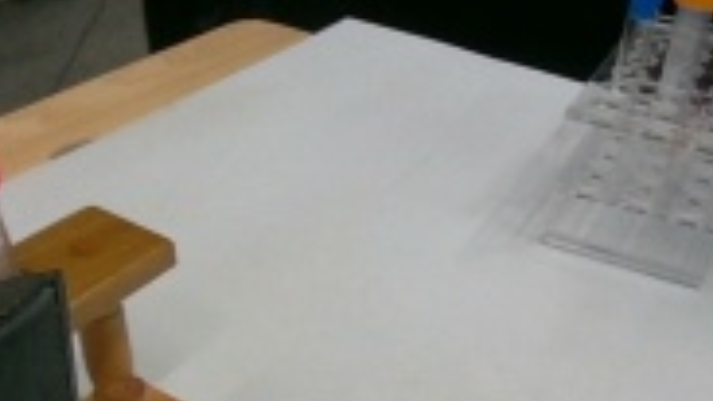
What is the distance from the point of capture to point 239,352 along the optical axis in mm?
339

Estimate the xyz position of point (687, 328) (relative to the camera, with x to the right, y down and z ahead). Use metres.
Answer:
(0.146, 0.057, 0.360)

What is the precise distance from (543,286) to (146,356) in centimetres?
17.7

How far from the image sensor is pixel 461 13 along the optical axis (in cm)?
115.7

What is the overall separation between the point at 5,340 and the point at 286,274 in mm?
308

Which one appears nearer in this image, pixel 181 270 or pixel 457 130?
pixel 181 270

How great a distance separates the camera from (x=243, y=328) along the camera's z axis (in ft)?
1.154

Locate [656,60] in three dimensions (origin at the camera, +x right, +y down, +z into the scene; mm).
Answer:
(158, -73, 443)

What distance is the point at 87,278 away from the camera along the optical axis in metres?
0.238

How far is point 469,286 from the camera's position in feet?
1.253

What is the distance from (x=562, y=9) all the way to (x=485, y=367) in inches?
30.19

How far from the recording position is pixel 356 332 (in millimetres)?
352

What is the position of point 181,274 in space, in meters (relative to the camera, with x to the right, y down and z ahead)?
(-0.077, 0.034, 0.382)

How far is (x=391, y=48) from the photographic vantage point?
0.629 m

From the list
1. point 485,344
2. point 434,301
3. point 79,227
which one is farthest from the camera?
point 434,301

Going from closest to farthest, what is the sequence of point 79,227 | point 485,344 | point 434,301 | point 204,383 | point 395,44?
1. point 79,227
2. point 204,383
3. point 485,344
4. point 434,301
5. point 395,44

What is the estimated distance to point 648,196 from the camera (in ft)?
1.261

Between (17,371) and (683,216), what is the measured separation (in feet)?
1.170

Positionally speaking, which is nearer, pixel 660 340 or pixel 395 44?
pixel 660 340

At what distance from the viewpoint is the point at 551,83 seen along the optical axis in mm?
588

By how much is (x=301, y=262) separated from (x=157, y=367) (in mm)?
89

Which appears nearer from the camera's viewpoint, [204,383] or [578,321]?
[204,383]

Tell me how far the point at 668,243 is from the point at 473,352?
132 millimetres
